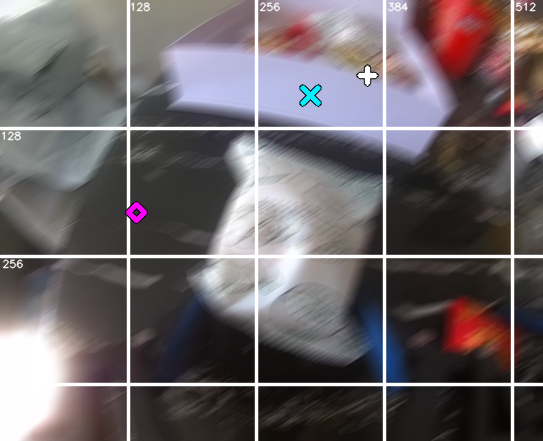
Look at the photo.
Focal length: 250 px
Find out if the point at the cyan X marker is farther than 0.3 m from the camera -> no
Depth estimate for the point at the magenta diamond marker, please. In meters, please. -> 0.148 m, roughly.
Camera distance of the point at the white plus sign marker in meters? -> I'd say 0.134 m.
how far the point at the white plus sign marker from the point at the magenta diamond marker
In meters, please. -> Estimated: 0.177 m.
